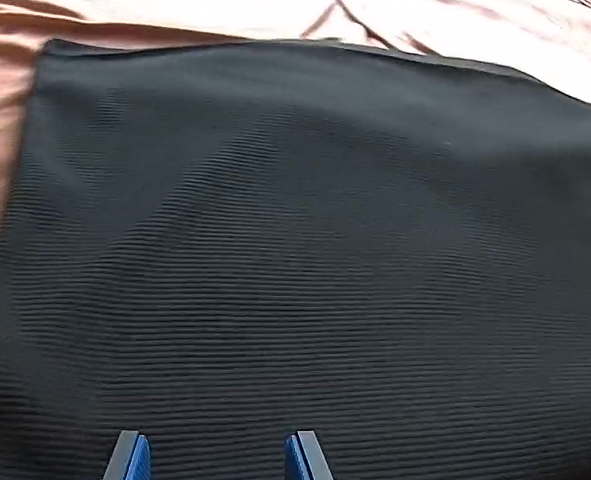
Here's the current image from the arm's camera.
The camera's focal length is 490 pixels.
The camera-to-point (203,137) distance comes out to 23.9 centimetres.
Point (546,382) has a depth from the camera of 18.2 centimetres.
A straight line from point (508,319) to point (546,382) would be 3.3 centimetres long.
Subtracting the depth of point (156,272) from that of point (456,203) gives 6.7 centimetres.
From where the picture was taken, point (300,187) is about 22.6 centimetres away.
